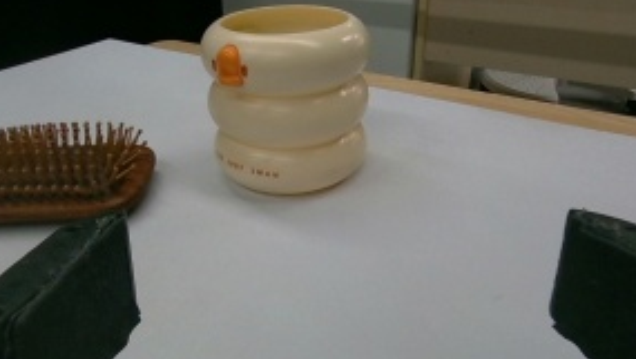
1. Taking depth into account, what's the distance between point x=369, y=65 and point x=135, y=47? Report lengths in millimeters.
Approximately 1072 millimeters.
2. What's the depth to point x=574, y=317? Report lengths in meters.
Approximately 0.094 meters.
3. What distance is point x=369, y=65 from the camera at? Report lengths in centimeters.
Approximately 160.1 centimeters.
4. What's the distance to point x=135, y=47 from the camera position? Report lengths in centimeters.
Approximately 62.7 centimeters.
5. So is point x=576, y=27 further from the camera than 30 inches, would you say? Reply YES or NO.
YES.
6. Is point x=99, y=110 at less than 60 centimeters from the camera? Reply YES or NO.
YES.
